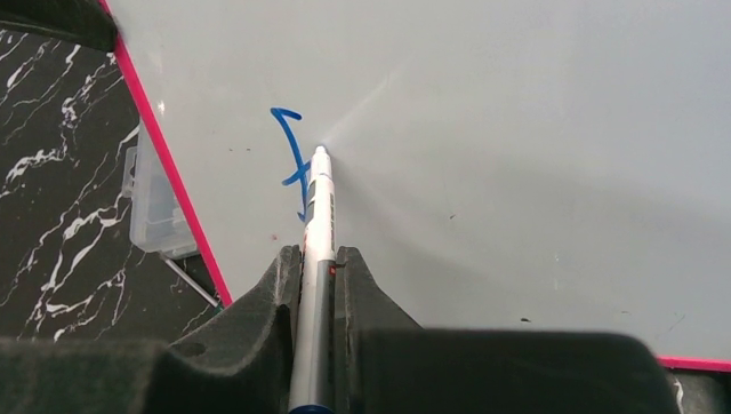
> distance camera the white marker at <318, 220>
15.7 centimeters.
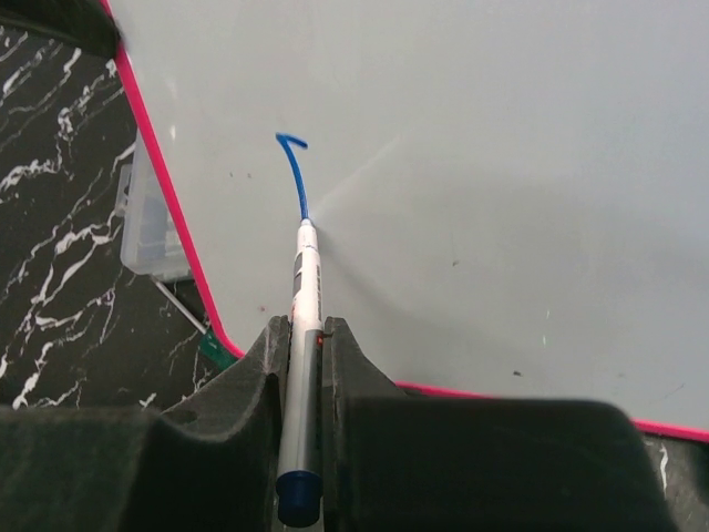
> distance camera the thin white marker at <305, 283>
16.1 centimeters.
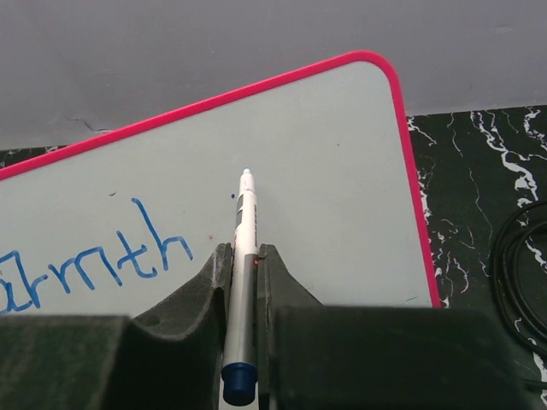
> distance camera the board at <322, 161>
23.1 centimeters.
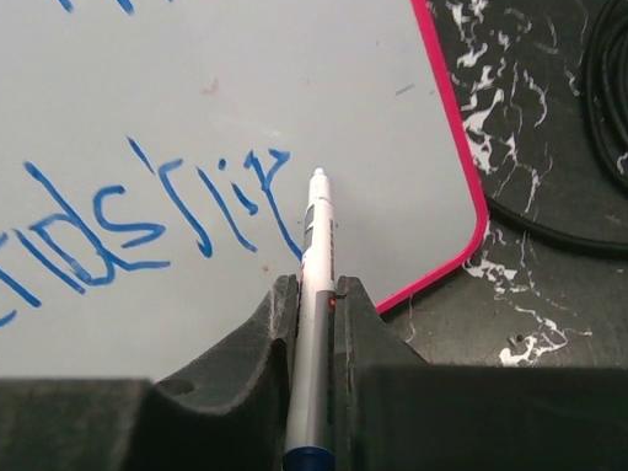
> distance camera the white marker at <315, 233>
16.9 centimeters.
